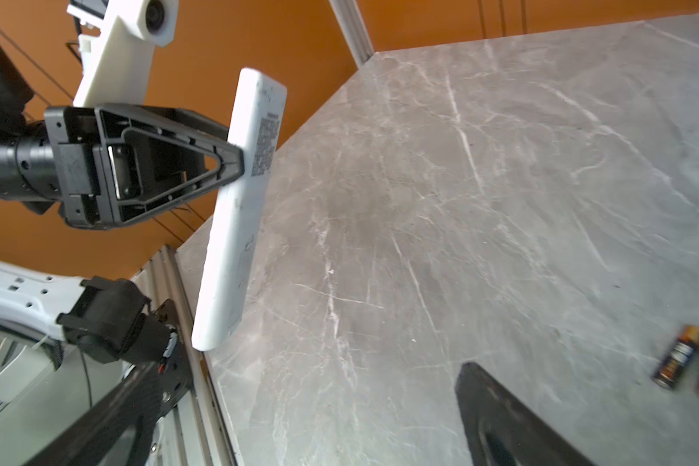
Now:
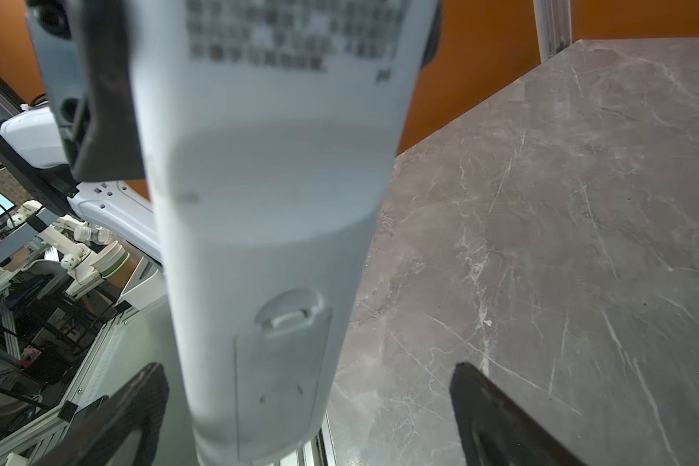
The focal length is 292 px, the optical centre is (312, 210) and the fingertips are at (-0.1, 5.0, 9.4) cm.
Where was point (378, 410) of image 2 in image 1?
[262, 372]
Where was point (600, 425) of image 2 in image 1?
[393, 309]
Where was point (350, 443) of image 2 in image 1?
[243, 410]
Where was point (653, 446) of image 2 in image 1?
[417, 307]
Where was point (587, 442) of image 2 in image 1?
[387, 323]
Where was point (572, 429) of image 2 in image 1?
[379, 319]
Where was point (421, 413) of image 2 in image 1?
[292, 358]
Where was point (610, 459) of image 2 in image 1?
[398, 326]
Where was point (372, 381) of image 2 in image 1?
[256, 352]
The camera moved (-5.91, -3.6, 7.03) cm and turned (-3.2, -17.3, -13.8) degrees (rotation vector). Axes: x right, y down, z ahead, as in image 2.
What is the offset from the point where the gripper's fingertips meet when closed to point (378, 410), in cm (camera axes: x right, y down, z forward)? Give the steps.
Match in image 1: (262, 372)
Lens distortion: small
With the camera's turn undone = (262, 372) rotated by (3.2, 17.3, 13.8) degrees = (317, 343)
Parallax in y = 343 − 410 = -67 px
Pixels from centre = 343 − 210 = 133 px
Depth = (focal length × move down − pixels from centre × move ahead) ÷ parallax = (292 × (-3.6) − 133 × 7.03) ÷ (-67) = (-1051.2 − 934.99) ÷ (-67) = -1986.19 ÷ (-67) = 29.6 cm
Right of the camera ≈ 6.7 cm
Down from the camera ≈ 19.0 cm
Offset = (right, down, depth) − fingertips = (6.7, 19.0, 29.6) − (-0.1, 5.0, 9.4) = (6.8, 14.0, 20.2) cm
Is that point where the fingertips would close? no
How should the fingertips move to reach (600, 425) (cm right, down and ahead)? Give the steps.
Match in image 1: (393, 309)
Lens distortion: small
With the camera's turn undone = (393, 309) rotated by (3.2, 17.3, 13.8) degrees = (467, 332)
Parallax in x = 467 − 600 = -133 px
Pixels from centre = 467 − 312 = 155 px
Depth = (focal length × move right − pixels from centre × move ahead) ÷ parallax = (292 × (-5.91) − 155 × 7.03) ÷ (-133) = (-1725.72 − 1089.65) ÷ (-133) = -2815.37 ÷ (-133) = 21.2 cm
Right of the camera ≈ 20.9 cm
Down from the camera ≈ 14.7 cm
Offset = (right, down, depth) − fingertips = (20.9, 14.7, 21.2) − (-0.1, 5.0, 9.4) = (21.0, 9.7, 11.8) cm
Is that point where the fingertips would close? no
